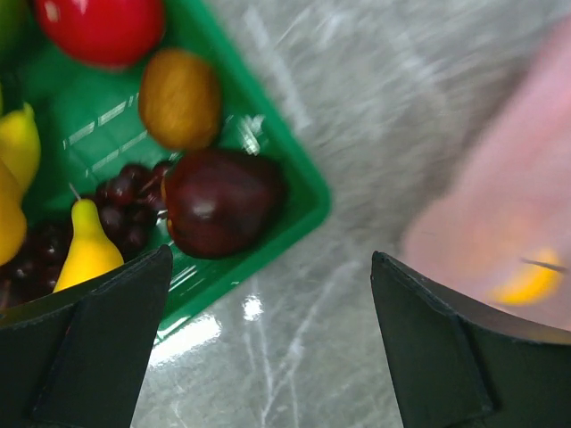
To bring the dark red apple to the yellow pear, should the robot move it toward the left or the right side of the image?

left

Compared to the dark red apple, which way vertically is the brown fruit at pixel (179, 99) in the image, down or up?

up

State whether the yellow pear lies to the right or left of the brown fruit at pixel (179, 99) as seen in the image.

left

Quick check: is the brown fruit at pixel (179, 99) too wide for fingers that open to 0.027 m? Reply YES or NO.

YES

Down or up in the picture: which way must the yellow pear go to end up at the brown fruit at pixel (179, 99)?

up

Looking at this image, is the dark red apple too wide for a gripper whose fingers open to 0.04 m? Reply YES or NO.

YES

